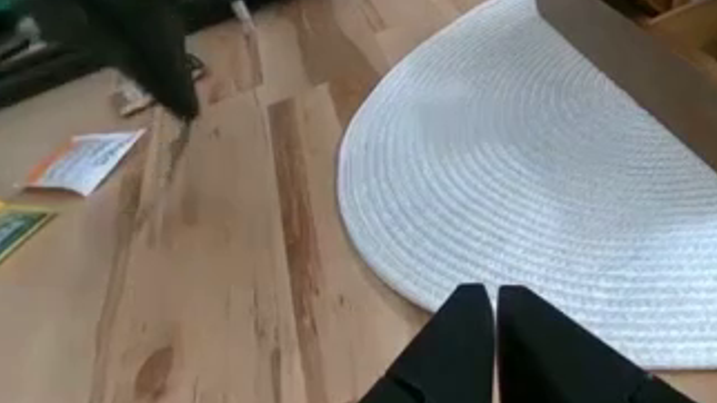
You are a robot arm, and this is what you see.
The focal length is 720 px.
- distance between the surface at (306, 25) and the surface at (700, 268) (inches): 16
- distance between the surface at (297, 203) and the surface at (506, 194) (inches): 5
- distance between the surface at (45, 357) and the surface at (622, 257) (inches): 11
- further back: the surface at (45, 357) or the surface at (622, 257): surface at (45, 357)
